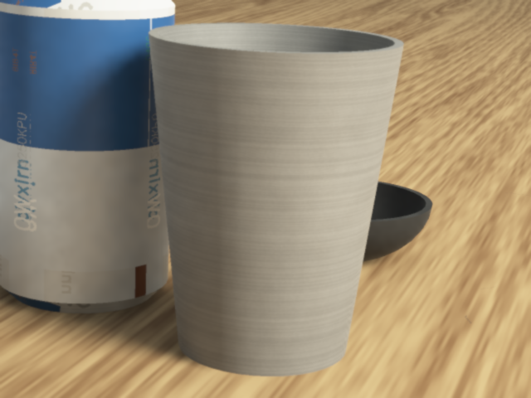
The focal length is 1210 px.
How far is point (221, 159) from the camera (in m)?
0.386
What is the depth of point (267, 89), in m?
0.374
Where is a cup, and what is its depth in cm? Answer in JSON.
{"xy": [269, 185], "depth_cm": 38.5}
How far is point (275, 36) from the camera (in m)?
0.451
